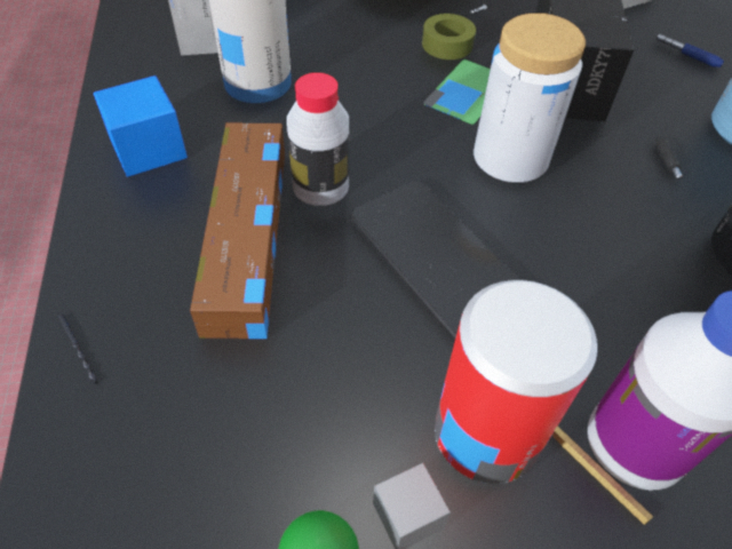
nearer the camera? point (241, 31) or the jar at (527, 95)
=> The jar at (527, 95)
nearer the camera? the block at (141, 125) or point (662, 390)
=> Point (662, 390)
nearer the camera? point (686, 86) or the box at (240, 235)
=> The box at (240, 235)
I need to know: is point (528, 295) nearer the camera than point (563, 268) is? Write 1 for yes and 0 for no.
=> 1
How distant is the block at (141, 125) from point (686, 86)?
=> ~51.6 centimeters
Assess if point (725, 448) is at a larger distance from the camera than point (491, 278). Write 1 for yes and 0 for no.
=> 0
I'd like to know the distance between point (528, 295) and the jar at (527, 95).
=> ~20.9 centimeters
